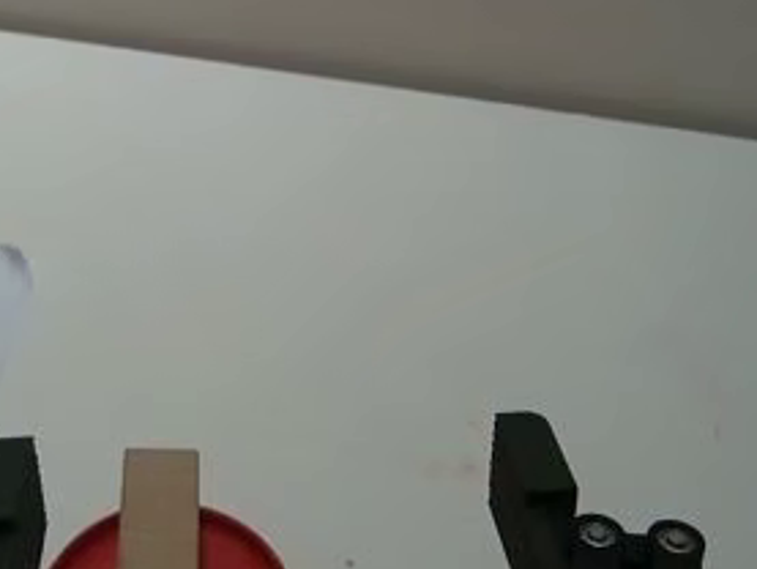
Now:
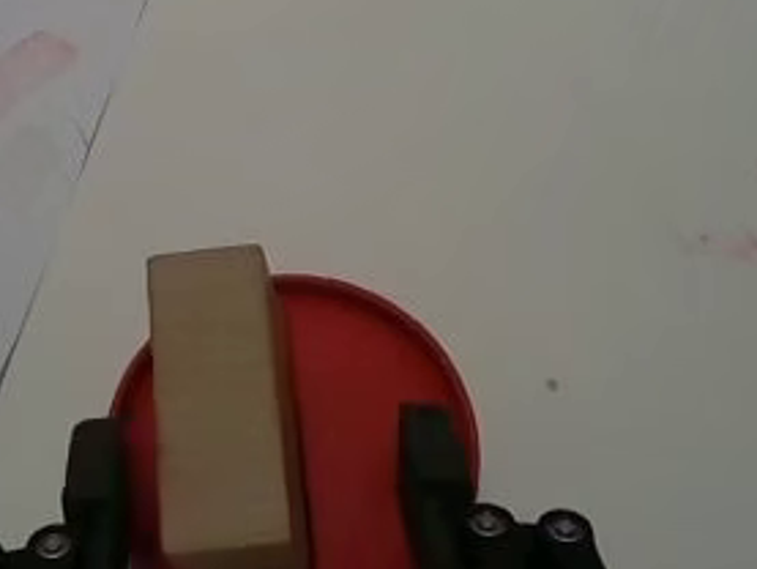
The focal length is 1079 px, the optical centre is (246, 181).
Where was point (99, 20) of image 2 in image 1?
out of view
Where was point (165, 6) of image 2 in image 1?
[8, 385]
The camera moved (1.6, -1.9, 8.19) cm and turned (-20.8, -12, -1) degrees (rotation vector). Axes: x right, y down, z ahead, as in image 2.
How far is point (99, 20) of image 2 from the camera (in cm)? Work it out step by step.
Same point in image 1: out of view, so can't triangulate
Depth ≈ 23.5 cm
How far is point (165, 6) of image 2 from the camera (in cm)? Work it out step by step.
Same point in image 1: (8, 385)
Lens distortion: small
With the camera's turn undone = (8, 385) rotated by (20.8, 12, 1) degrees = (240, -15)
Shift in x = 240 − 165 = 75 px
Pixels from centre = 240 − 246 = -6 px
Depth = (focal length × move right − pixels from centre × move ahead) / shift = (1079 × 1.6 − (-6) × 8.19) / 75 = (1726.4 − (-49.14)) / 75 = 1775.54 / 75 = 23.7 cm
